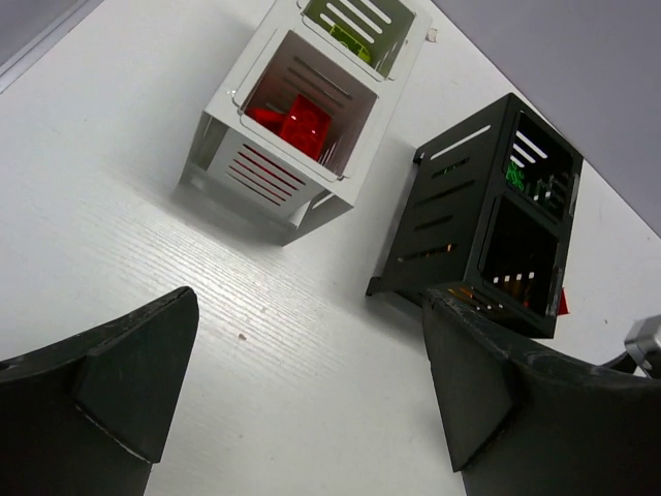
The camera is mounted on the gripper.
Input: If we only count the gripper's forward direction, how far is the white container near (290,61) from the fingertips, in inches?
Output: 8.0 in
Input: is the gripper right of the white container near (290,61)
Output: yes
Input: Does the end effector need a leftward or rightward shift to align with the black container near (482,235)?
Output: right
Input: Forward gap along the tool axis between gripper tips and the black container near (482,235), in inches?
Output: 4.9 in
